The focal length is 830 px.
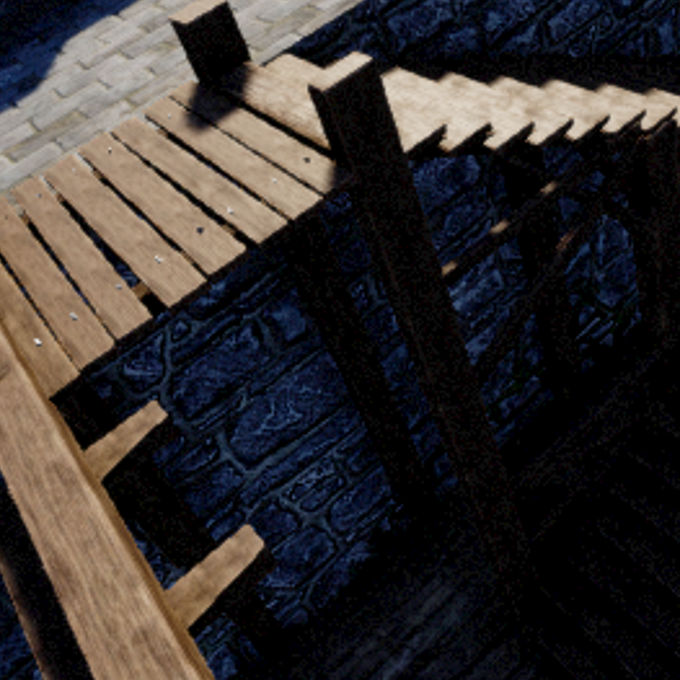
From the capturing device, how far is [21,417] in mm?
3473

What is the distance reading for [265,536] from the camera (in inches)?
333

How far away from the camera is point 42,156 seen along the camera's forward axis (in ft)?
19.3

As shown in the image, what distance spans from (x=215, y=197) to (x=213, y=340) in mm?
2444

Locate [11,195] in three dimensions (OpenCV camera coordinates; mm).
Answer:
(-2279, -1040, 5688)

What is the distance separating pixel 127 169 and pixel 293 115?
110 cm

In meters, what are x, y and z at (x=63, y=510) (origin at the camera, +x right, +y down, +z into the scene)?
(-0.99, 0.58, 3.08)

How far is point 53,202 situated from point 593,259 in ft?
21.2

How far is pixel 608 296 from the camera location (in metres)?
10.1

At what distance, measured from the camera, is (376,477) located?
357 inches

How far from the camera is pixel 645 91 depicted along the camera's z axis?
6.42 meters

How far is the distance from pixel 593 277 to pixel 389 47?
14.7 feet

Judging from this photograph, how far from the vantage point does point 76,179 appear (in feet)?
17.0

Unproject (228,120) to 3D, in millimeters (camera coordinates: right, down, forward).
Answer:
(-702, -1417, 5102)

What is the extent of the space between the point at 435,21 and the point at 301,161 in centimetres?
275

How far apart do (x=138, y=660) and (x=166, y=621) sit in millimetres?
134

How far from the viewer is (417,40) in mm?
6509

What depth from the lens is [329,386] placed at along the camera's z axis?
26.1 ft
